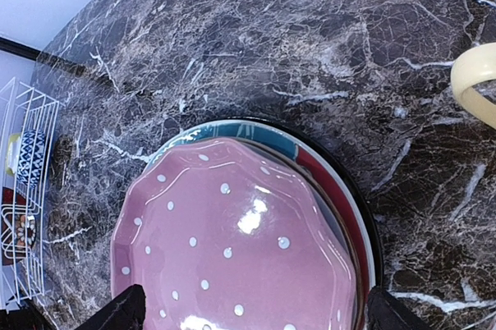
[request] Say someone nudges the pale yellow mug straight away from the middle of the picture. Would it slide left or right?
[reply] Right.
[request] Does the pale yellow mug appear somewhere other than right of the photo's centre?
[reply] No.
